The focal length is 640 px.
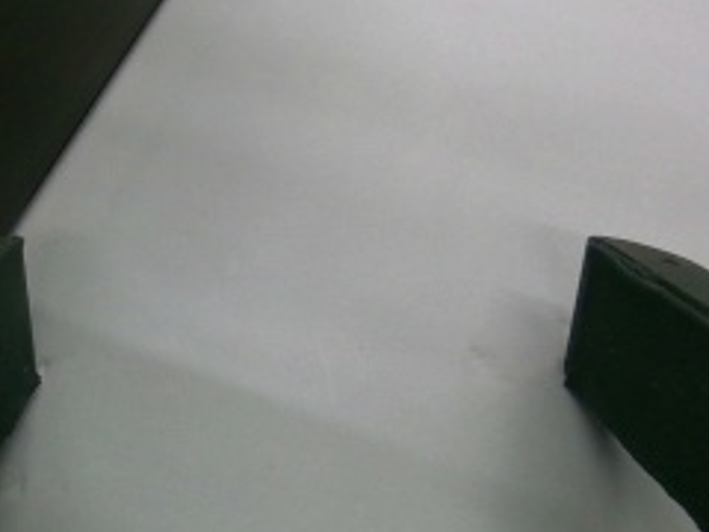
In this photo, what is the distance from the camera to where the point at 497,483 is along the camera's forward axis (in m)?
0.123

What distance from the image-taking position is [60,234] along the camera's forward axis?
0.134 meters

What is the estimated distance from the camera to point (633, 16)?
174mm

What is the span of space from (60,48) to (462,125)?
0.093 metres

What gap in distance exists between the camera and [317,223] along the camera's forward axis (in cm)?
14.1

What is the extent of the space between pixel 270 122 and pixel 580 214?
0.236 ft

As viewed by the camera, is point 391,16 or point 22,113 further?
point 391,16

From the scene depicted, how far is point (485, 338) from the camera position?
0.134m

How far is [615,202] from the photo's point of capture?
0.150 metres

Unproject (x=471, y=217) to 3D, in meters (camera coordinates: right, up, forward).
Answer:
(0.025, 0.011, 0.145)

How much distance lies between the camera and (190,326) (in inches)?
5.07

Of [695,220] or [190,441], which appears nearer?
[190,441]

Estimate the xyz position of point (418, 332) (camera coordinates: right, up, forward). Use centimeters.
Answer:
(1.2, -1.3, 13.3)

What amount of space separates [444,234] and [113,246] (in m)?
0.072

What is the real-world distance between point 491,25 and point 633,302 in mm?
102

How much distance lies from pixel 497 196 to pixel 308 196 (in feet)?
0.136

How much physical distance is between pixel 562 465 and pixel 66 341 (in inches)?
3.84

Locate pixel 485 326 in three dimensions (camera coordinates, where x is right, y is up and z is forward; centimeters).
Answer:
(2.6, -1.2, 13.5)

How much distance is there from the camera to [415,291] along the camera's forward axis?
0.449 ft

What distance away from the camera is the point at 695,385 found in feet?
0.277

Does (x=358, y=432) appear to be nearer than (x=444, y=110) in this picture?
Yes
